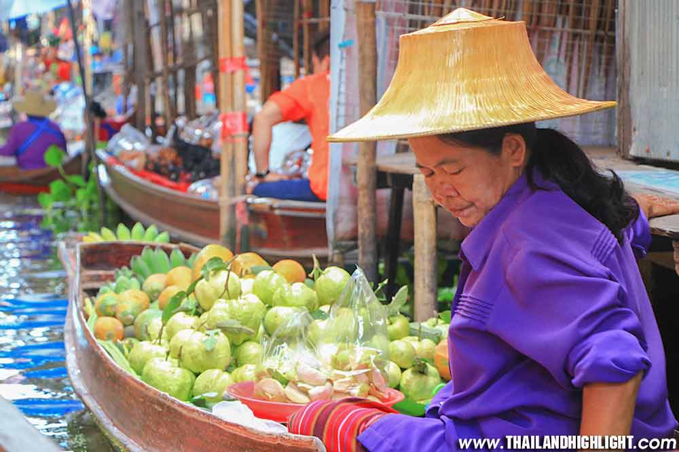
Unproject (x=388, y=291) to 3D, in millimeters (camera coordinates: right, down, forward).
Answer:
(282, 381, 5234)

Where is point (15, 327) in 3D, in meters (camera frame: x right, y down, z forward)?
(-1.92, 0.60, 5.33)

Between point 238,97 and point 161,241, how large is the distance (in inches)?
37.0

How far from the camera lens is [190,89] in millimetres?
10406

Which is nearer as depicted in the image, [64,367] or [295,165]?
[64,367]

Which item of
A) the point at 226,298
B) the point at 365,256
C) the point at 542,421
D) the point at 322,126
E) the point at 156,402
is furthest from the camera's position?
the point at 322,126

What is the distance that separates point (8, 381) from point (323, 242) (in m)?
2.21

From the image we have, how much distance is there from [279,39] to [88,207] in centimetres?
324

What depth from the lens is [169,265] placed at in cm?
434

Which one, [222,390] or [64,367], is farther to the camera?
[64,367]

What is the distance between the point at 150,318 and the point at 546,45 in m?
2.64

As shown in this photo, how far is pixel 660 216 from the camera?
248 cm

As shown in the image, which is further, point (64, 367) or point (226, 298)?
point (64, 367)

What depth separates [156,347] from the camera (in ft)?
10.1

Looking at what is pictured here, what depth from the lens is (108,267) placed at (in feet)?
15.7

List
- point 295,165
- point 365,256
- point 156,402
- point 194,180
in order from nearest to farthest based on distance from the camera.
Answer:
point 156,402 < point 365,256 < point 295,165 < point 194,180

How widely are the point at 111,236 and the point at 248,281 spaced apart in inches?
86.9

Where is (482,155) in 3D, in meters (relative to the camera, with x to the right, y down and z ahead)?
(0.28, -0.14, 1.78)

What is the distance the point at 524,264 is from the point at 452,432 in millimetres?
396

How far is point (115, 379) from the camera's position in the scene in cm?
299

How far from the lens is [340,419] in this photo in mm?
1941

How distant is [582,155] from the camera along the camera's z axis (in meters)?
1.81

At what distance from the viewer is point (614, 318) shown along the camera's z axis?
153 centimetres
